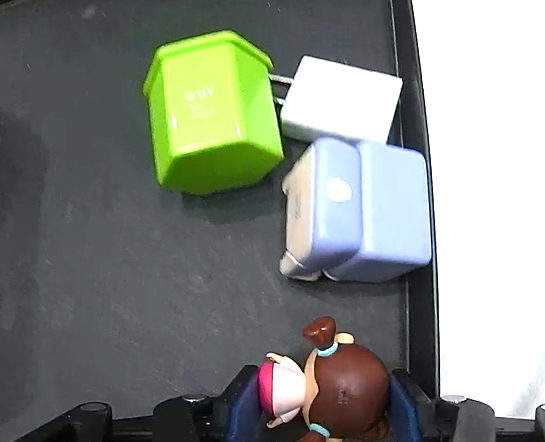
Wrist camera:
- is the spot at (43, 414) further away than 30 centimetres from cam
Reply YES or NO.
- NO
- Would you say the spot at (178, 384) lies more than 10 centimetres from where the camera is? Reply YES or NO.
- YES
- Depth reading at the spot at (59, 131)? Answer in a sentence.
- That's 22.5 centimetres.
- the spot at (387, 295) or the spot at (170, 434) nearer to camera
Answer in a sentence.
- It looks like the spot at (170, 434) is nearer.
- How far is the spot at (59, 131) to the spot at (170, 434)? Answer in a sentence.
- My estimate is 19.4 centimetres.
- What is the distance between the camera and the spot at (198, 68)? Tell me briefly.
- Maybe 17.1 centimetres.
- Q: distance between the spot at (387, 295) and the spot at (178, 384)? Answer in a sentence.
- That's roughly 9.1 centimetres.
